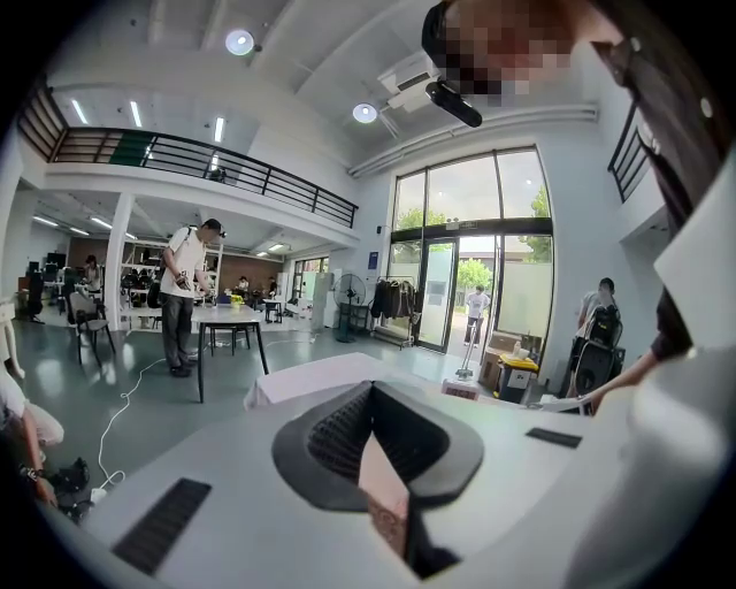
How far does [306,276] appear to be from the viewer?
687.0 cm

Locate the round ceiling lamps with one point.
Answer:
[238, 43]

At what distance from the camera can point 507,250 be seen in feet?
8.676

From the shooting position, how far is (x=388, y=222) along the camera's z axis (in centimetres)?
430.0

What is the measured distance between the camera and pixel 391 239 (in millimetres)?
4407

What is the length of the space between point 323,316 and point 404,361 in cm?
299.4

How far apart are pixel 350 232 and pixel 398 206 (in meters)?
1.518

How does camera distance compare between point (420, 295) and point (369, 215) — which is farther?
point (369, 215)

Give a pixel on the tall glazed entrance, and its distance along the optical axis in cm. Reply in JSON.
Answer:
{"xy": [472, 270], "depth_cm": 312.8}

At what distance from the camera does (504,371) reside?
1.652 m

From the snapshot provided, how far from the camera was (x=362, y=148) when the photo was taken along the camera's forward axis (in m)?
4.675

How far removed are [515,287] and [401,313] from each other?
2260 millimetres

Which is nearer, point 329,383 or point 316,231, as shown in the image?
point 329,383

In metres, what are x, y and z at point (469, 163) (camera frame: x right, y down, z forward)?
(2.307, -2.975, 3.039)

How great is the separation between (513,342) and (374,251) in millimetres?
3633

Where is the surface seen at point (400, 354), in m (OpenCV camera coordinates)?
(0.634, 1.159, 3.212)

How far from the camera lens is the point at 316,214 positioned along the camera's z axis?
12.693ft

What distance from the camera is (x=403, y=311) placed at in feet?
11.881

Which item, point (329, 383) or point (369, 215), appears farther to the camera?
point (369, 215)
